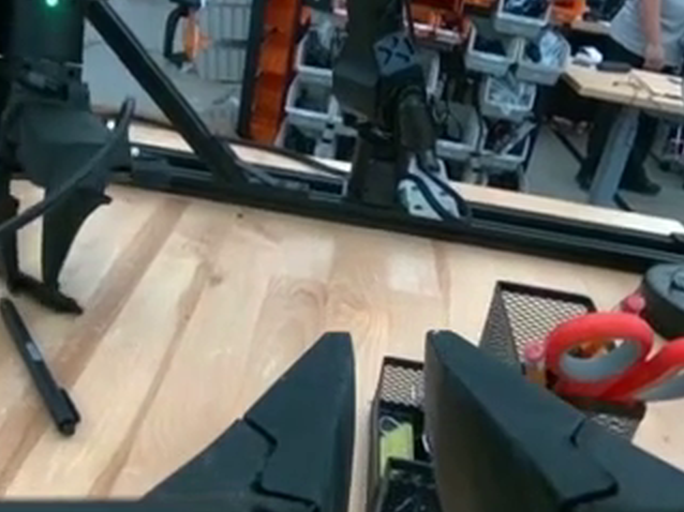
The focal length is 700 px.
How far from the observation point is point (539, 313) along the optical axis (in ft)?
1.164

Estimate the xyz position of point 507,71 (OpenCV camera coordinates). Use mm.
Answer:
(494, -555, 2089)

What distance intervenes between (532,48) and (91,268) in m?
1.862

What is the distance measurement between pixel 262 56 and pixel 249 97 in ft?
0.483

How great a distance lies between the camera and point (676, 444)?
0.447m

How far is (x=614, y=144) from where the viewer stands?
249.6 cm

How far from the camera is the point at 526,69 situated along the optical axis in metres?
2.064

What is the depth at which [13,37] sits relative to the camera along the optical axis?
40.4 cm

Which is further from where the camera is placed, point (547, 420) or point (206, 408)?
point (206, 408)

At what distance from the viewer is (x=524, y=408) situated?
0.253ft

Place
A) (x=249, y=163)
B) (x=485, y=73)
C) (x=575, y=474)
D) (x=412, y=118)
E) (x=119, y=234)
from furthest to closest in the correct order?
(x=485, y=73), (x=249, y=163), (x=412, y=118), (x=119, y=234), (x=575, y=474)

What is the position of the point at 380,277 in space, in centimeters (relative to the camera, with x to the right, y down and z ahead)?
(3.1, 1.7, 57.7)

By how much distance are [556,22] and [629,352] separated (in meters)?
2.003

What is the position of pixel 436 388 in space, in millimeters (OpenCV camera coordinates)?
(13, 18, 94)

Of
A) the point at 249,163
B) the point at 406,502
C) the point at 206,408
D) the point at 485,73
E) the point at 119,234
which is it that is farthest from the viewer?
the point at 485,73

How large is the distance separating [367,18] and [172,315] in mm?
293

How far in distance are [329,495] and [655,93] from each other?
254.0cm

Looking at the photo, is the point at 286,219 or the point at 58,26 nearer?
the point at 58,26

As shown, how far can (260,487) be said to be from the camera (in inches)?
2.39

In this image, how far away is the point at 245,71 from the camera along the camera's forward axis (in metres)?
2.398

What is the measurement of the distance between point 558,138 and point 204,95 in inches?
75.30

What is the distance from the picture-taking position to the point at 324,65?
227.1 cm

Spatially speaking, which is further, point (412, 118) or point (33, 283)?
point (412, 118)
